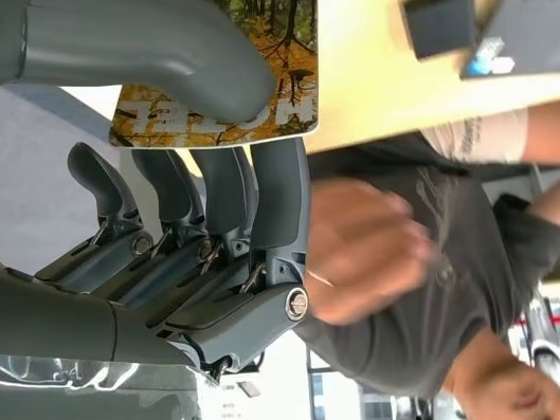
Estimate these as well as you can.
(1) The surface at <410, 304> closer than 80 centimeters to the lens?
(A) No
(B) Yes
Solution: B
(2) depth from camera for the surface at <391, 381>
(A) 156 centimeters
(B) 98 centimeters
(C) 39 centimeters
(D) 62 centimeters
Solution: D
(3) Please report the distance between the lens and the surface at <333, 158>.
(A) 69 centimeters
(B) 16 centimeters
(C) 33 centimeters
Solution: A
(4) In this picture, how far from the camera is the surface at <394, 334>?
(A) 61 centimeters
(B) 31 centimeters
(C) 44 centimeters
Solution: A
